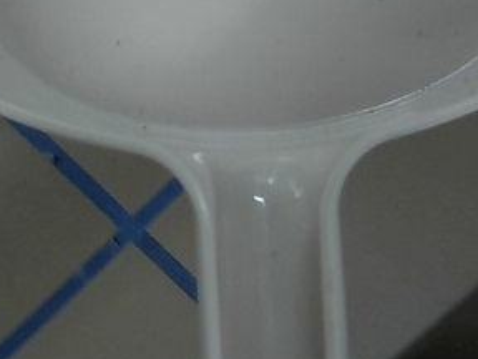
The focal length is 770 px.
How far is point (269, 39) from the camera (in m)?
0.23
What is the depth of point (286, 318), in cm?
15.2
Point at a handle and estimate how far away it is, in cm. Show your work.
Pixel: (273, 299)
Opposite edges: (205, 348), (346, 343)
Apparent size = √((346 − 205)² + (348 − 343)²) = 141 px
Real size ≈ 2.7 cm
Distance = focal length × real size ÷ apparent size = 770 × 2.7 ÷ 141 = 14.7 cm
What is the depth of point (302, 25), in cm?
22.5
